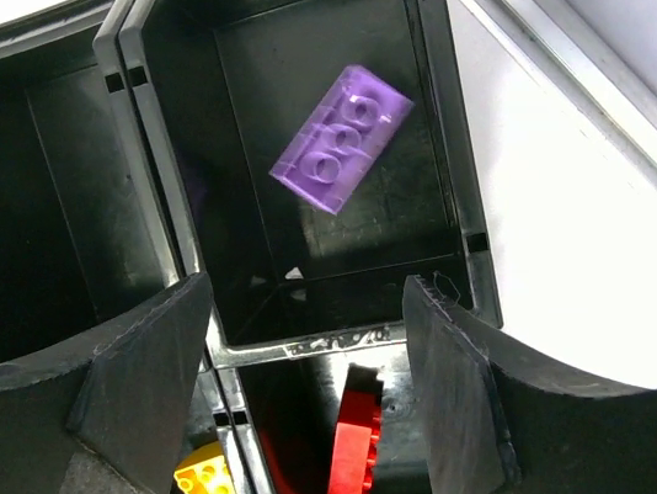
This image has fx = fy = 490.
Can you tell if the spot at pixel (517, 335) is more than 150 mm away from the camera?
Yes.
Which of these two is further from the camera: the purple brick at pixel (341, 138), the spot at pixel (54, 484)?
The purple brick at pixel (341, 138).
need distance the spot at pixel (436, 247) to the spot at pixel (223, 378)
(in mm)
About 124 mm.
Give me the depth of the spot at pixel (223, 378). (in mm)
About 211 mm.
